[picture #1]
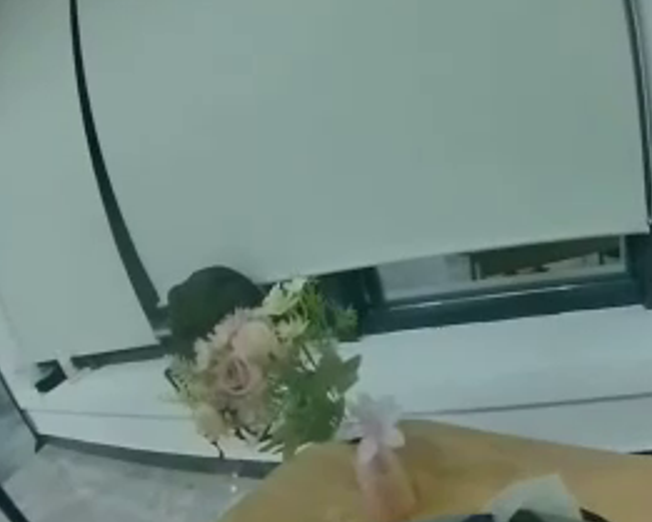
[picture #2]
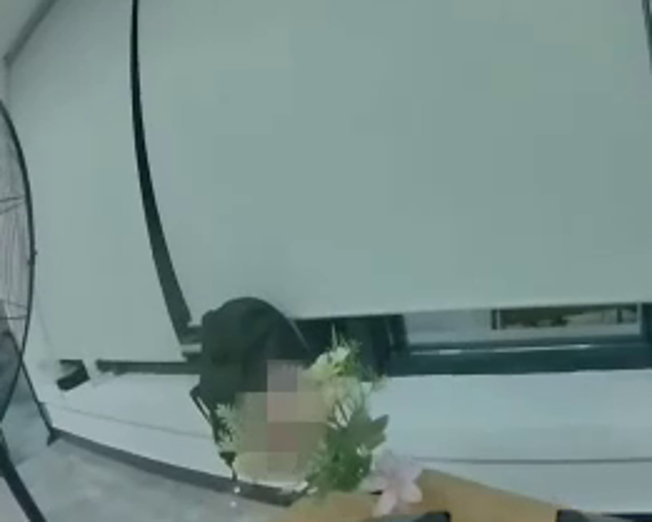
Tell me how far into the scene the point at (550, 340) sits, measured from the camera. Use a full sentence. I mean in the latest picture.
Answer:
The z-distance from the camera to the point at (550, 340) is 102.0 cm.
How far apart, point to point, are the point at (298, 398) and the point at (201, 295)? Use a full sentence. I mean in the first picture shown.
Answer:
The actual distance between the point at (298, 398) and the point at (201, 295) is close to 88.8 cm.
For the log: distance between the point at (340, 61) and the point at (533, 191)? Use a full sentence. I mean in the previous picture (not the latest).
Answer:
From the point at (340, 61) to the point at (533, 191) it is 55.6 cm.
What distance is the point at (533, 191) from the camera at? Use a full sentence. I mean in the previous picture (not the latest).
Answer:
Looking through the camera, the point at (533, 191) is about 76.7 cm away.
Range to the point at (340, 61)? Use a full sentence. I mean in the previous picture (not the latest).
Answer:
In camera coordinates, the point at (340, 61) has a depth of 91.9 cm.
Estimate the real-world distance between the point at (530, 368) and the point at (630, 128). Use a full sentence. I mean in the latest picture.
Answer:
distance from the point at (530, 368) to the point at (630, 128) is roughly 72.4 cm
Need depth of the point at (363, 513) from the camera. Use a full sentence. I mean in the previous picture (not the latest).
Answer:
The point at (363, 513) is at a depth of 42.5 cm.
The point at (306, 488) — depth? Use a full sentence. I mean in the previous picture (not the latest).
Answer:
The z-distance from the camera to the point at (306, 488) is 50.8 cm.
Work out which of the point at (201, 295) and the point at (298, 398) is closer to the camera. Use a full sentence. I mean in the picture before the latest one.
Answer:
Looking at the point at (201, 295) and the point at (298, 398), what sits nearer the lens is the point at (298, 398).
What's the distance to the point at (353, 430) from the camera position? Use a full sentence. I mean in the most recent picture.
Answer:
The point at (353, 430) sits 39.1 cm from the camera.
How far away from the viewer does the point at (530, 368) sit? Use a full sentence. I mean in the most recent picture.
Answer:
In camera coordinates, the point at (530, 368) has a depth of 96.3 cm.
